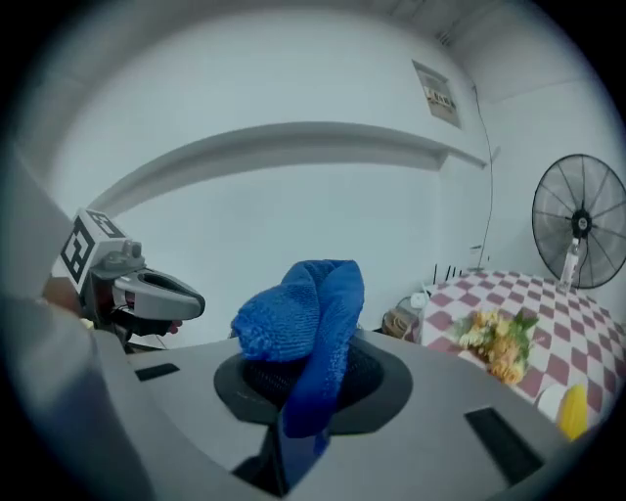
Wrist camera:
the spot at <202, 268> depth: 30.6 inches
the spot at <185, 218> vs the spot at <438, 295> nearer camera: the spot at <438, 295>
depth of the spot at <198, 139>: 19.2 inches
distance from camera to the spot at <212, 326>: 34.1 inches
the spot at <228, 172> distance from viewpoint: 27.0 inches
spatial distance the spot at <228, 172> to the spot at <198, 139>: 9.3 inches
